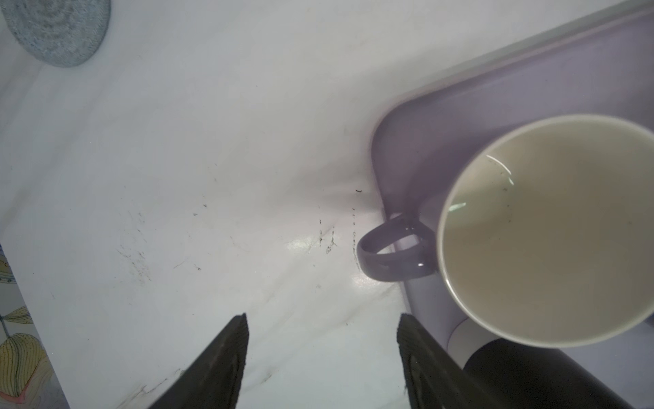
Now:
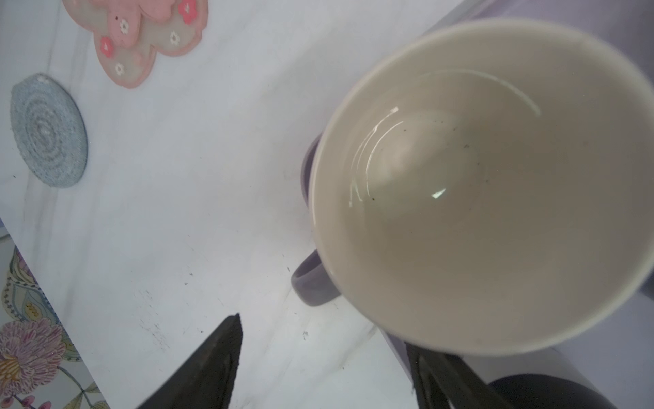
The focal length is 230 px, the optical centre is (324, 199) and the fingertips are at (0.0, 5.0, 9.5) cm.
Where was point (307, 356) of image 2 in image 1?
[313, 308]
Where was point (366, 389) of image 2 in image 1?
[363, 345]
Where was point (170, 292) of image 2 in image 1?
[171, 221]
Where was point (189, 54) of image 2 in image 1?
out of view
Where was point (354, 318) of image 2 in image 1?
[373, 279]
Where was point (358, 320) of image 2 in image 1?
[376, 282]
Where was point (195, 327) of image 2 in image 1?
[192, 262]
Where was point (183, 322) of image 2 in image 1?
[177, 255]
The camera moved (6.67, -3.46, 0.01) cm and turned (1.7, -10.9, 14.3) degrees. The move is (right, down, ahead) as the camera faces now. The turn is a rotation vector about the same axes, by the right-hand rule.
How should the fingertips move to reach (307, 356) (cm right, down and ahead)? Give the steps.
Match in image 1: (313, 308)
Lens distortion: small
Corrected for the turn = (313, 308) rotated by (-1.7, 10.9, -14.3) degrees = (386, 313)
Shift in x = 386 - 307 = 79 px
Pixels from centre = 386 - 324 = 62 px
Depth = (focal length × move right - pixels from centre × move ahead) / shift = (230 × 6.67 - 62 × 0.01) / 79 = (1534.1 - 0.62) / 79 = 1533.48 / 79 = 19.4 cm
Right of the camera ≈ -1.4 cm
Down from the camera ≈ 12.4 cm
Offset = (right, down, depth) - fingertips = (-1.4, 12.4, 19.4) - (0.0, 5.0, 9.5) = (-1.4, 7.4, 9.9) cm
Is that point where the fingertips would close? no
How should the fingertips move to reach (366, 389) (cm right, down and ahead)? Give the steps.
Match in image 1: (363, 345)
Lens distortion: small
Corrected for the turn = (363, 345) rotated by (-1.7, 10.9, -14.3) degrees = (451, 344)
Shift in x = 451 - 366 = 85 px
Pixels from centre = 451 - 324 = 127 px
Depth = (focal length × move right - pixels from centre × move ahead) / shift = (230 × 6.67 - 127 × 0.01) / 85 = (1534.1 - 1.27) / 85 = 1532.83 / 85 = 18.0 cm
Right of the camera ≈ 3.3 cm
Down from the camera ≈ 14.0 cm
Offset = (right, down, depth) - fingertips = (3.3, 14.0, 18.0) - (0.0, 5.0, 9.5) = (3.3, 9.0, 8.5) cm
Is that point where the fingertips would close? no
